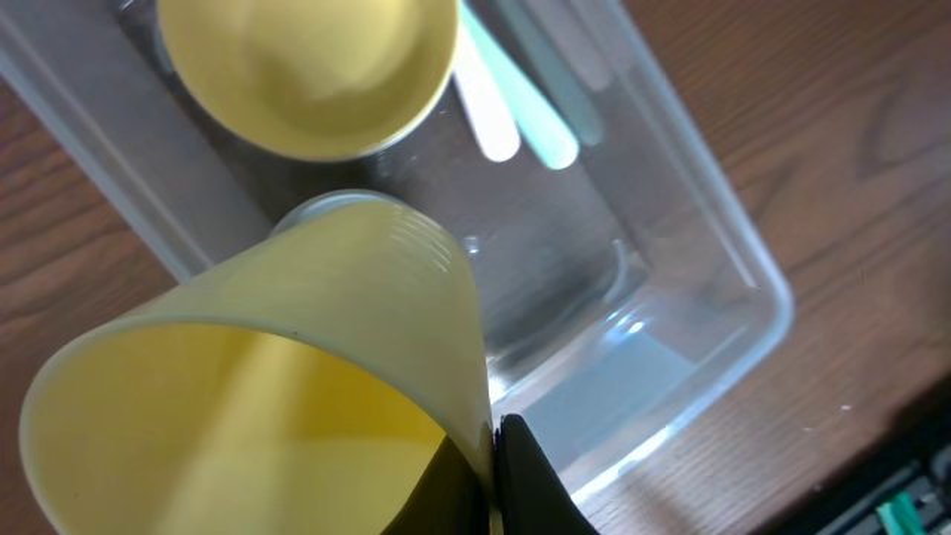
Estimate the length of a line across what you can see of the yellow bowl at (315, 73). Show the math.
Actual size ≈ 10.4 cm
Edge pixels: (183, 80), (446, 80)
Size in the image = 446 − 183 = 263 px
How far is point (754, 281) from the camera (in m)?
0.206
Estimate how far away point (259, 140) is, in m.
0.195
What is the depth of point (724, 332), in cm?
21.8
